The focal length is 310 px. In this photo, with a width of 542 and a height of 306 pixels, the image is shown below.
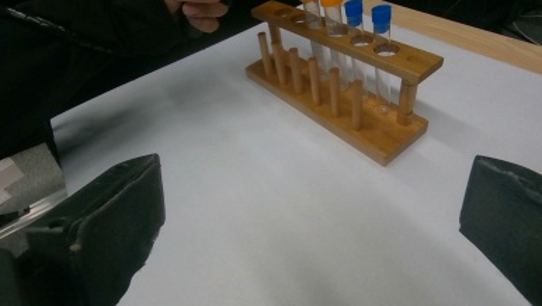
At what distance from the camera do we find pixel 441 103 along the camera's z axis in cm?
33.3

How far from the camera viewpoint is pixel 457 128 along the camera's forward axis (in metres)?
0.304

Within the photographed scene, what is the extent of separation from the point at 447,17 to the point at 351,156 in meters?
1.387

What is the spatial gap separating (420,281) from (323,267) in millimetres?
69

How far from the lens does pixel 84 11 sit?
0.297 m

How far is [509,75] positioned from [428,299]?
0.954 feet

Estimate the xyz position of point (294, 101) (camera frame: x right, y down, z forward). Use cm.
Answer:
(2.8, -6.1, 36.3)

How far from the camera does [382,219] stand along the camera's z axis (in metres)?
0.252

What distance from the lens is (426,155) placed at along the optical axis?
0.948ft

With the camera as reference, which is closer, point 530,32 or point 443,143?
point 443,143

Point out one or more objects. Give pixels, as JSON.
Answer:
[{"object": "rack", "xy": [348, 97]}]

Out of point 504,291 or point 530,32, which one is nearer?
point 504,291

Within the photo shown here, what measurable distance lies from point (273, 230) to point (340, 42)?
188 millimetres

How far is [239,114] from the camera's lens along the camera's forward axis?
1.255 feet

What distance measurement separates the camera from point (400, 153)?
0.968 feet

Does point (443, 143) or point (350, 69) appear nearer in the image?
point (443, 143)

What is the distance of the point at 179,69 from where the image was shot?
0.487 metres

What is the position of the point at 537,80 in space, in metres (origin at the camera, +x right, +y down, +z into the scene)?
(0.298, -0.081, 0.328)
